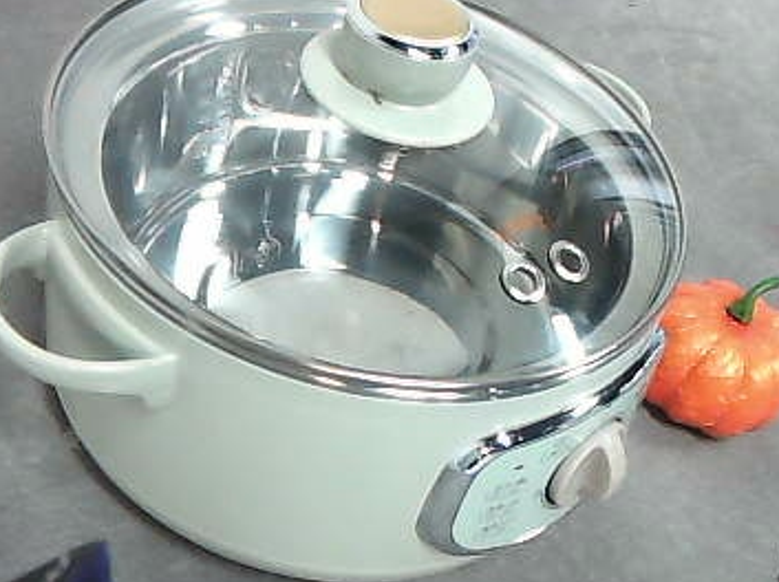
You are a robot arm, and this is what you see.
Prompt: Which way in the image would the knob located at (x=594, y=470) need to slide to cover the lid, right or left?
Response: left

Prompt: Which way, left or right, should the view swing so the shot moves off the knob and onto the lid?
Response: left

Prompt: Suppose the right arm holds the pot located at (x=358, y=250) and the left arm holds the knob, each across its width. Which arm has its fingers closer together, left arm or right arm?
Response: left arm

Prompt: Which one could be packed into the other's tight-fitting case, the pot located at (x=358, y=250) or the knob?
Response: the knob

